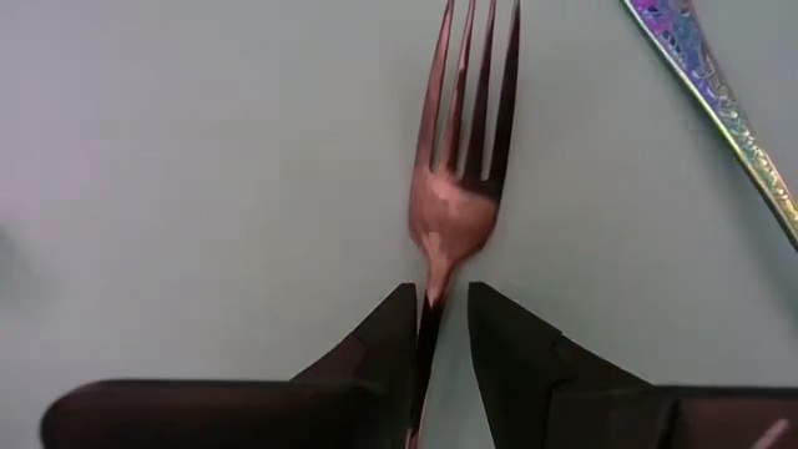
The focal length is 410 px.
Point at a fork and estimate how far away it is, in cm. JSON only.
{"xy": [455, 200], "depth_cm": 10.7}
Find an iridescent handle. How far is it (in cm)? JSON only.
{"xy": [666, 18], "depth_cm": 10.8}
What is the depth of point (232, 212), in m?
0.123
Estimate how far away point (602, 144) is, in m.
0.108
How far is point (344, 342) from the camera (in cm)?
7.0
